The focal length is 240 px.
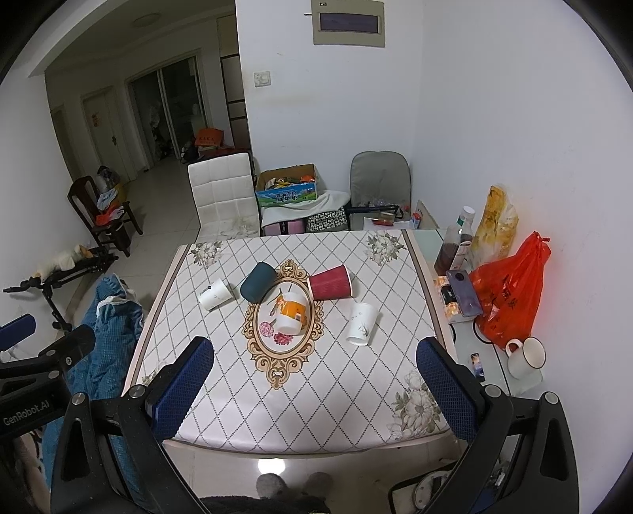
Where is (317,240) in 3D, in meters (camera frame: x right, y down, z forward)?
(0.009, -0.102, 0.862)

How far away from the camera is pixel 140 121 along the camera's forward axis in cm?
327.8

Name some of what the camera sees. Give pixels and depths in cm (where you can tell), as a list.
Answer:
- white mug (528, 356)
- red plastic bag (510, 289): 47.1 cm
- orange-and-white cup (291, 313): 57.7 cm

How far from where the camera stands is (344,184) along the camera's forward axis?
152.6 cm

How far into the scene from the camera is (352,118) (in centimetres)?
121.8

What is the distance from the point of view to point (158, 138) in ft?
12.056

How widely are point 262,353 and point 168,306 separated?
36.8 cm

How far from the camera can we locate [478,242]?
2.276 feet

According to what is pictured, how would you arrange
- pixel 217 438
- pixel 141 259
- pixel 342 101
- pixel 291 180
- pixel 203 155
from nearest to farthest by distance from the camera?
1. pixel 217 438
2. pixel 342 101
3. pixel 291 180
4. pixel 141 259
5. pixel 203 155

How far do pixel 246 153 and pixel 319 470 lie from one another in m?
1.730

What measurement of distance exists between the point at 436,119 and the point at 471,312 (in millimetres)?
971

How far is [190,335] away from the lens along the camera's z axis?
0.610 metres

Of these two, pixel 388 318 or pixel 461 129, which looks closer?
pixel 388 318

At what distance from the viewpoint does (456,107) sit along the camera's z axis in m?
0.730

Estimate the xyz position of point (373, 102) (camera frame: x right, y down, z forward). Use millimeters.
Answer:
(342, -965, 1136)

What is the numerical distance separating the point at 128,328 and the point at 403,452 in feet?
4.897

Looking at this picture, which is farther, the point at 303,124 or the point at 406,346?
the point at 303,124

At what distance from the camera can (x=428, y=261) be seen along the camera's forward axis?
78.0cm
